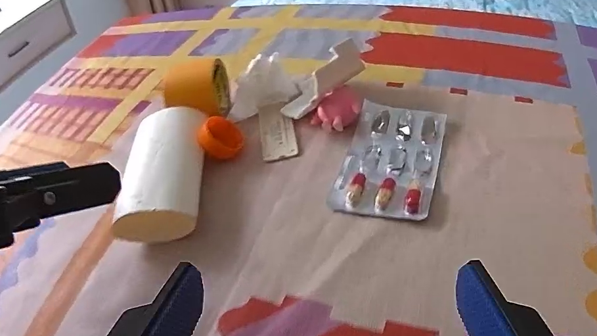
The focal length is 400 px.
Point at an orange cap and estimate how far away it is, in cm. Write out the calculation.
Pixel: (221, 138)
Edge pixels: (201, 127), (240, 152)
Apparent size = sqrt((240 - 201)**2 + (152 - 127)**2) = 46 px
Physical size ~ 3.1 cm
Distance = focal length * physical size / apparent size = 400 * 3.1 / 46 = 27.0 cm
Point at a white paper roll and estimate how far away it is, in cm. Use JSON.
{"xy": [161, 177], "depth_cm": 22.3}
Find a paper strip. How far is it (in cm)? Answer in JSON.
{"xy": [280, 138], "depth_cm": 27.8}
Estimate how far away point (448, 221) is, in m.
0.21
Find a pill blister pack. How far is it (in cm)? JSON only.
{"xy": [394, 168], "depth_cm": 24.6}
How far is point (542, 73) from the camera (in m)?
0.30
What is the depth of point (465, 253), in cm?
19.8
